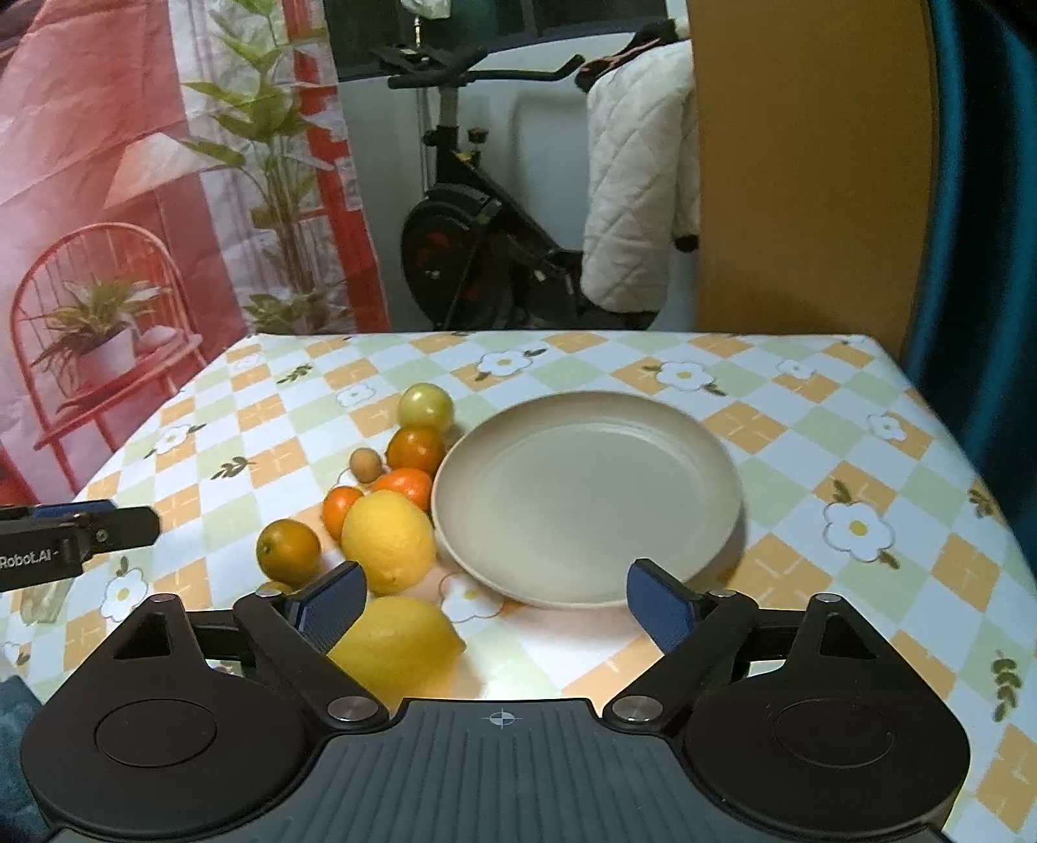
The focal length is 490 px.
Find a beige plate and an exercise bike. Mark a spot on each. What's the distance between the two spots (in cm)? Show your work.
Beige plate: pixel (567, 487), depth: about 32.3 cm
Exercise bike: pixel (480, 264), depth: about 125.7 cm
Offset in the image plane: about 54.8 cm
Depth offset = 125.7 - 32.3 = 93.4 cm
Total distance = sqrt(offset in the image plane^2 + depth offset^2) = sqrt(54.8^2 + 93.4^2) = 108.3 cm
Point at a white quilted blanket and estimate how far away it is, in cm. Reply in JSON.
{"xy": [642, 121], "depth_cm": 60.1}
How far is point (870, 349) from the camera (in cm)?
43.0
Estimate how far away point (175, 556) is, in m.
0.322
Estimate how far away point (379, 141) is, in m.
1.313
